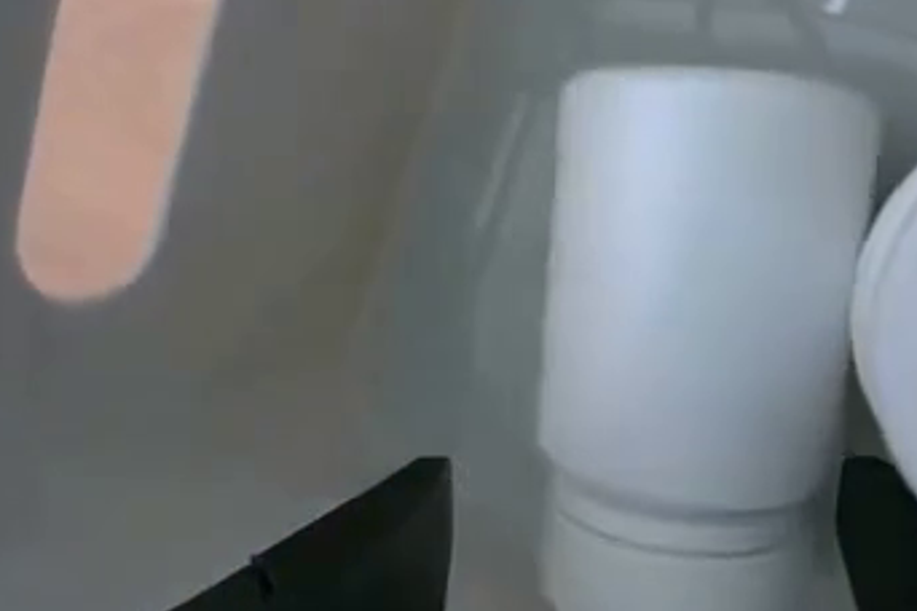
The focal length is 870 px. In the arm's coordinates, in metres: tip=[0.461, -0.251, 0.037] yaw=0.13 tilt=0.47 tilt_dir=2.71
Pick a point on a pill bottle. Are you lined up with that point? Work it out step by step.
Pill bottle: at (703, 365)
Spot straight below the gripper: (643, 486)
Error right in the image ≈ 0.011 m
Error up in the image ≈ 0.018 m
Image right, in the arm's axes = (cos(yaw), sin(yaw)) = (cos(0.13), sin(0.13)) = (0.992, 0.130)
Image up, in the arm's axes = (-sin(yaw), cos(yaw)) = (-0.130, 0.992)
Move = error right · image right + error up · image up = 0.011 · (0.992, 0.130) + 0.018 · (-0.130, 0.992) = (0.009, 0.019) m
Target = tip + move = (0.461, -0.251) + (0.009, 0.019) = (0.470, -0.232) m
Distance to move = √(0.009² + 0.019²) = 0.021 m
Lined up (within 0.02 m)? 0.021 ≥ 0.02, so no
